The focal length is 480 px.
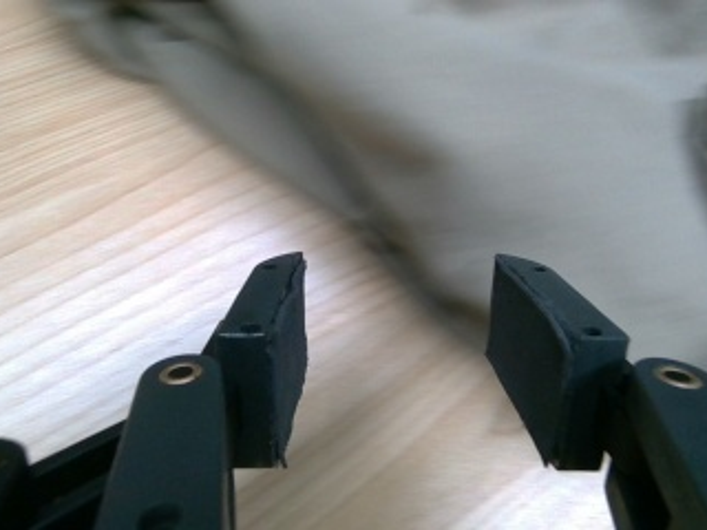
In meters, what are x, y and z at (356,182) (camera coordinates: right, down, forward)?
(0.001, -0.028, 0.161)

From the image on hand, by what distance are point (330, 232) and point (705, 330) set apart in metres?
0.114

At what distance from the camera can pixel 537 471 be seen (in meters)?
0.129

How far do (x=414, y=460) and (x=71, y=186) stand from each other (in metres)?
0.131

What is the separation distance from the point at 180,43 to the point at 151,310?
10.2cm

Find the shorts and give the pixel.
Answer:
(546, 133)

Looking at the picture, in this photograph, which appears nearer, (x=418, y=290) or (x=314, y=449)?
(x=314, y=449)

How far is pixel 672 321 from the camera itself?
138 millimetres

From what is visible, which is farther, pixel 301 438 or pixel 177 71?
pixel 177 71

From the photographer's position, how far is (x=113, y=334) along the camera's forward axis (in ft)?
0.428

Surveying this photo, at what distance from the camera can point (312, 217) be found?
0.156 metres

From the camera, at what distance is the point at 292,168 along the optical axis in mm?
162

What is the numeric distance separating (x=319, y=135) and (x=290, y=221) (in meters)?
0.033

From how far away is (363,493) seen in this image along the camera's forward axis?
12.1cm

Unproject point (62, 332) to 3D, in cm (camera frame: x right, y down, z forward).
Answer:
(-7.9, 1.8, 12.9)

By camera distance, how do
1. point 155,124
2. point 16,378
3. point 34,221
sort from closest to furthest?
point 16,378, point 34,221, point 155,124

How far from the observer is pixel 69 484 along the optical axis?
0.061 metres

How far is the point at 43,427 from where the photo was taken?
0.387 feet
